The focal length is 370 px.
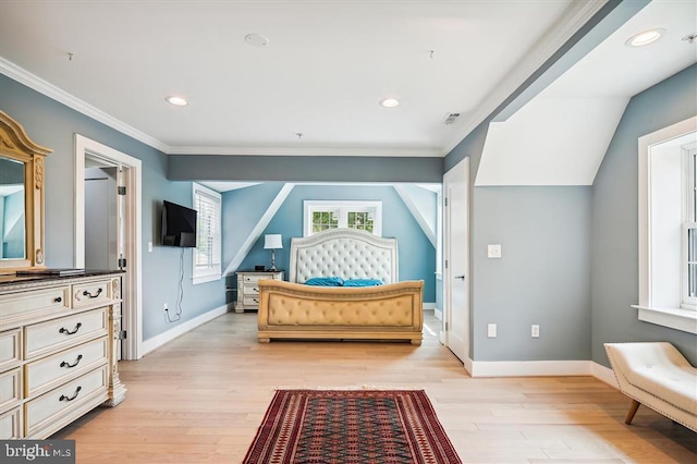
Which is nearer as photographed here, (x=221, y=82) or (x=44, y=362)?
(x=44, y=362)

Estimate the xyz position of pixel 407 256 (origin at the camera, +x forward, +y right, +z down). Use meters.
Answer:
(6.96, 1.11, 0.46)

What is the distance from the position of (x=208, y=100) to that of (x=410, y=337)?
3286 mm

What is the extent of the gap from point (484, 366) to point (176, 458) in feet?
8.40

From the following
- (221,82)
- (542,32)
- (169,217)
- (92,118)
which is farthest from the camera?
(169,217)

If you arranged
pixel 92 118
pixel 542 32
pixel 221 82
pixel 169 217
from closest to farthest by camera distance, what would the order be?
pixel 542 32 → pixel 221 82 → pixel 92 118 → pixel 169 217

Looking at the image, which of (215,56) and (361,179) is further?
(361,179)

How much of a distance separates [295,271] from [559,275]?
14.6ft

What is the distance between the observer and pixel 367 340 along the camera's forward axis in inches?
179

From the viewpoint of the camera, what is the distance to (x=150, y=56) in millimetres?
2271

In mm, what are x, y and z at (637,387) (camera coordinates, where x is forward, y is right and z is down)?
(2342, 1823, 979)

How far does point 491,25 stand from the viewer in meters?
1.93

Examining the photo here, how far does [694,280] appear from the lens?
2680mm

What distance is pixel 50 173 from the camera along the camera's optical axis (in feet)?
8.99

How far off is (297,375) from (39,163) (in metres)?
2.58

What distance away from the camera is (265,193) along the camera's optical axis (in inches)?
252

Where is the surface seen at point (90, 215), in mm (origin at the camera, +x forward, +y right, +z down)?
(3963, -2749, -180)

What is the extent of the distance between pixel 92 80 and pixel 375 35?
6.74ft

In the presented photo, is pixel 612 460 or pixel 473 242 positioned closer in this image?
pixel 612 460

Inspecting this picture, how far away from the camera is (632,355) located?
2482 mm

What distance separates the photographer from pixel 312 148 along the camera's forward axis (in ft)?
14.6

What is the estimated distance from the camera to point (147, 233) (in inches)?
161

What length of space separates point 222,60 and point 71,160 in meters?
1.63
